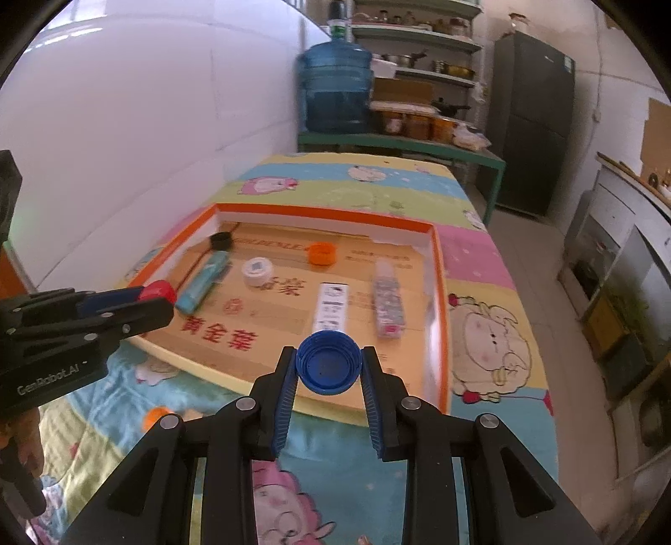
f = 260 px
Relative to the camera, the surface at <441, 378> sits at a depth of 15.5 centimetres.
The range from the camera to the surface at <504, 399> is 15.7 centimetres.
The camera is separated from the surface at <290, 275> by 25.7 centimetres.
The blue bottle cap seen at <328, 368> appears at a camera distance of 11.4 centimetres.
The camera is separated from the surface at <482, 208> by 160.0 centimetres.
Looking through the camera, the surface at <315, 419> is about 15.7 centimetres away.
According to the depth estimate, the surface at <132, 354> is 18.3 centimetres from the camera.
